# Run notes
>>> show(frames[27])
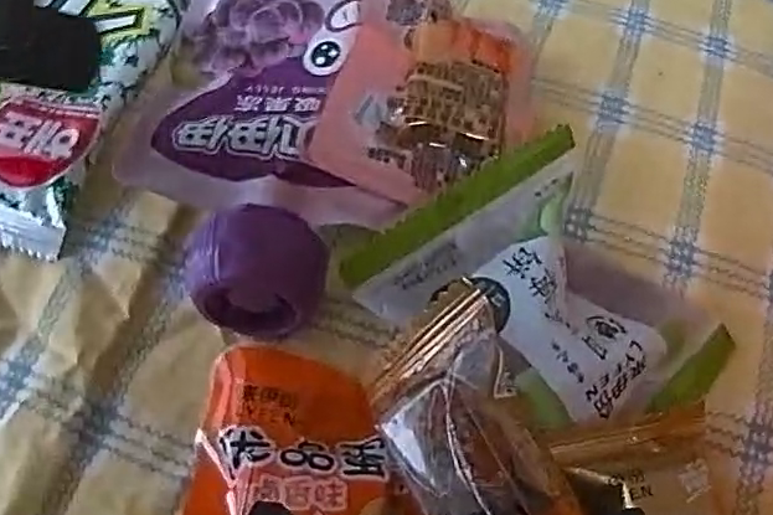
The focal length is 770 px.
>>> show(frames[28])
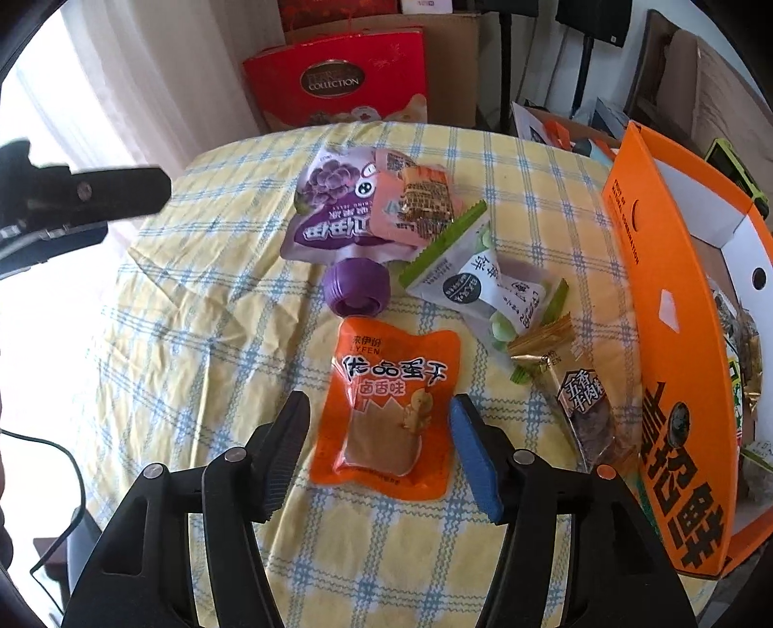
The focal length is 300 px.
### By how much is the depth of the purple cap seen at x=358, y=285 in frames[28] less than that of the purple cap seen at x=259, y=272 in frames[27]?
1.1 in

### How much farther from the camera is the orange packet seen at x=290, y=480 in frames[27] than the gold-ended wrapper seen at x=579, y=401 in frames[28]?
2.0 in

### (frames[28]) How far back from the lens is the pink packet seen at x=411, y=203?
6.0 in

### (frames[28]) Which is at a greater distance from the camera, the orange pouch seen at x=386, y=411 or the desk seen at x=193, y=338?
the desk

